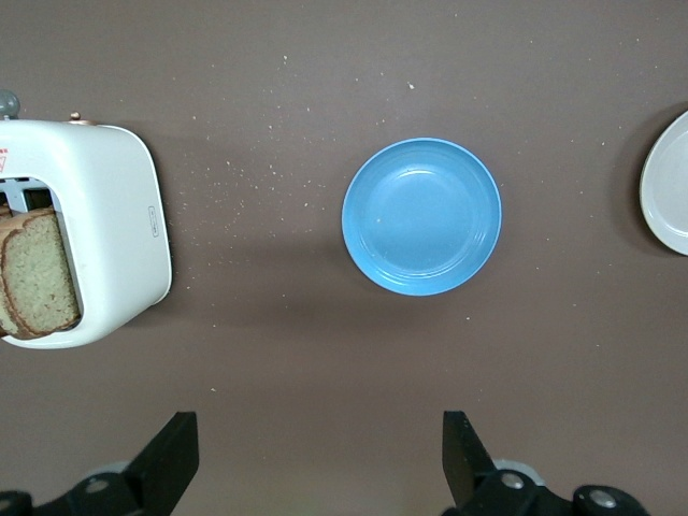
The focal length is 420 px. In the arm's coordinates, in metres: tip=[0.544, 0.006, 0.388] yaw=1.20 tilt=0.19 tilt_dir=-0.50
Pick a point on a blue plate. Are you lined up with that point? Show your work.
Blue plate: at (420, 214)
Where the gripper would land: (346, 231)
Error right in the image ≈ 0.095 m
Error up in the image ≈ 0.017 m
Image right, in the arm's axes = (cos(yaw), sin(yaw)) = (cos(1.20), sin(1.20)) = (0.362, 0.932)
Image up, in the arm's axes = (-sin(yaw), cos(yaw)) = (-0.932, 0.362)
Move = error right · image right + error up · image up = 0.095 · (0.362, 0.932) + 0.017 · (-0.932, 0.362) = (0.019, 0.095) m
New position = tip + move = (0.544, 0.006) + (0.019, 0.095) = (0.563, 0.101) m
Length of the move = √(0.019² + 0.095²) = 0.097 m
Lined up (within 0.02 m)? 0.097 ≥ 0.02, so no
